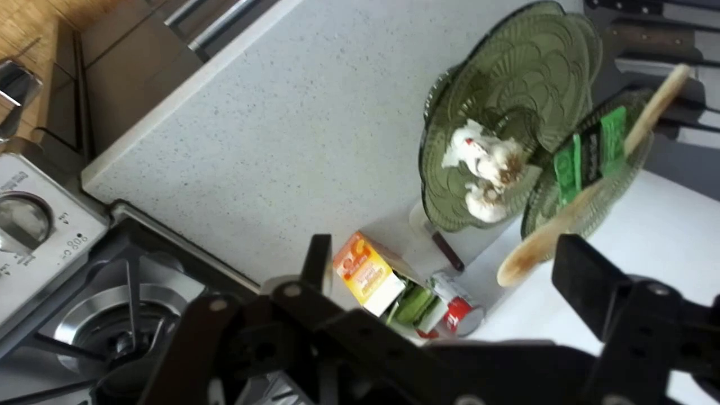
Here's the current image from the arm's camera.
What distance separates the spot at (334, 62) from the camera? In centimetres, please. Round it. 51 centimetres
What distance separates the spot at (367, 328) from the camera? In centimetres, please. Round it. 9 centimetres
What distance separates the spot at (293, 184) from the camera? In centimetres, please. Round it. 56 centimetres
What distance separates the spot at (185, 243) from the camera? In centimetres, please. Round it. 50 centimetres
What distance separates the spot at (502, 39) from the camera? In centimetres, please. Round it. 45 centimetres
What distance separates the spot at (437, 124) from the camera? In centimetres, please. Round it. 45 centimetres
